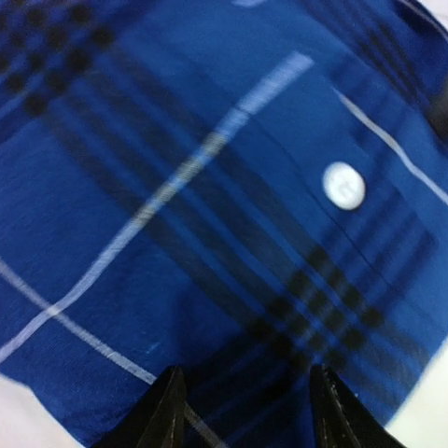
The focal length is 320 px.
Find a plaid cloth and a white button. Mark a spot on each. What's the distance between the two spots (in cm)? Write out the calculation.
Plaid cloth: pixel (147, 224), depth ≈ 9.6 cm
White button: pixel (344, 186), depth ≈ 11.4 cm
Offset in the image plane ≈ 6.9 cm
Depth offset = 11.4 - 9.6 = 1.8 cm
Straight-line distance = sqrt(offset in the image plane^2 + depth offset^2) = sqrt(6.9^2 + 1.8^2) = 7.1 cm
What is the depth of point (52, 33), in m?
0.10
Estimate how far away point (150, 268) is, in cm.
9.3
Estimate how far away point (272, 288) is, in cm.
10.0
